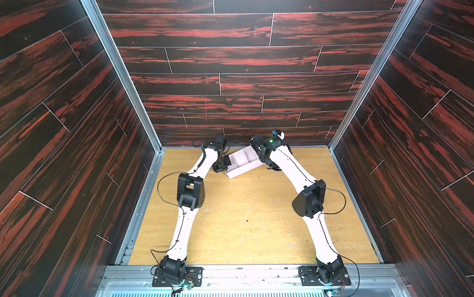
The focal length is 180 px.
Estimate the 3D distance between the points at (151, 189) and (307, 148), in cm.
101.9
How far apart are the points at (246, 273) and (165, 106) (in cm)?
92.5
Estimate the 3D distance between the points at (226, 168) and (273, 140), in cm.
37.5
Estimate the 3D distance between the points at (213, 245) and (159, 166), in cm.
60.2
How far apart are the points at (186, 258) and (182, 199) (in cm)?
23.7
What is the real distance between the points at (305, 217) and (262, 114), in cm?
63.3
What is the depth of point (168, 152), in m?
1.221
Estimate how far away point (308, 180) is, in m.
0.597
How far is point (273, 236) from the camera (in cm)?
86.2
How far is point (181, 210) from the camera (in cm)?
67.4
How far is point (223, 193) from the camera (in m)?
1.020
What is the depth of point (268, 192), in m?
1.007
